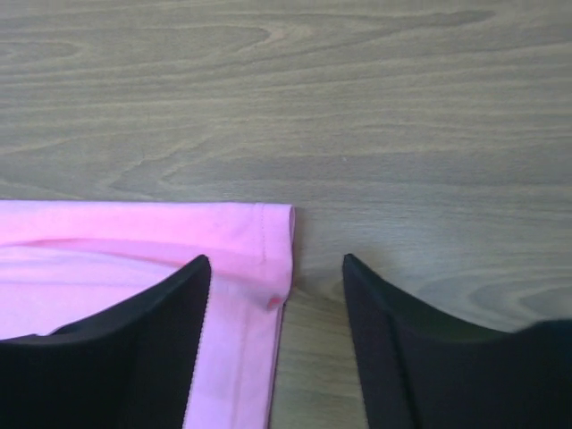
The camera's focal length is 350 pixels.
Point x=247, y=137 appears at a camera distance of 227 mm.
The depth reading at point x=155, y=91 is 248 mm.
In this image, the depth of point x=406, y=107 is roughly 209 mm.
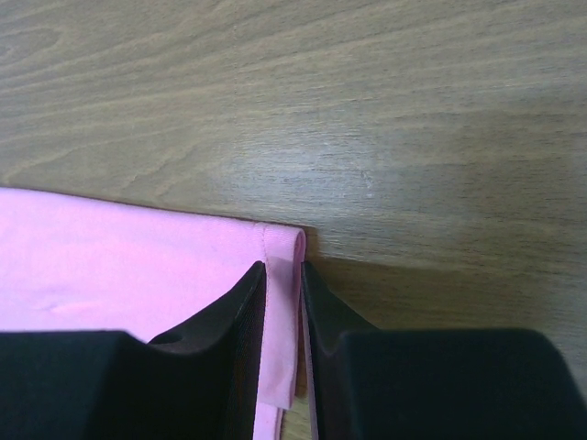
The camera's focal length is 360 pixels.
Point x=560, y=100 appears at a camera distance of 109 mm.
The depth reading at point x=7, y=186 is 287 mm.
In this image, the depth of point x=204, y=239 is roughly 182 mm.
